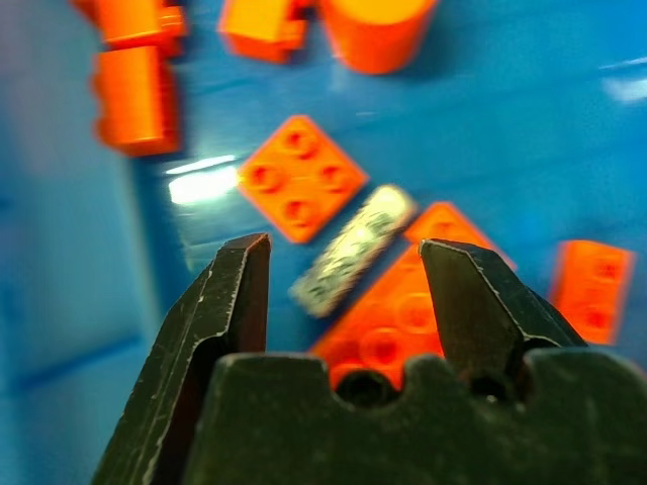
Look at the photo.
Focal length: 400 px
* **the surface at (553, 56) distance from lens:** 14.7 cm
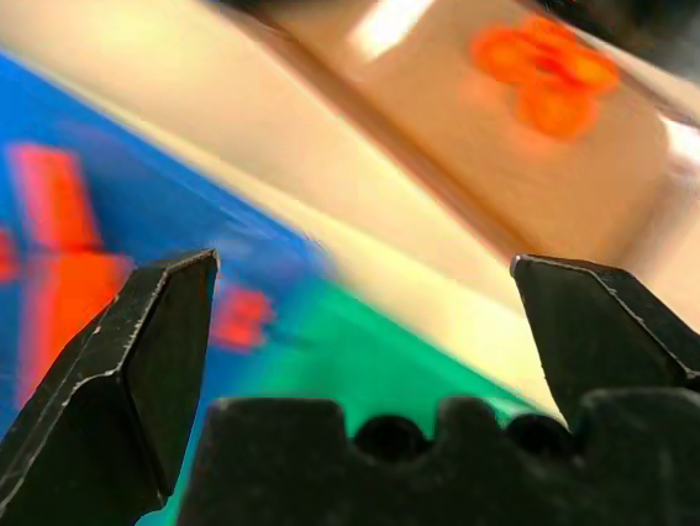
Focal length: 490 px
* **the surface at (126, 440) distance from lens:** 6.2 cm
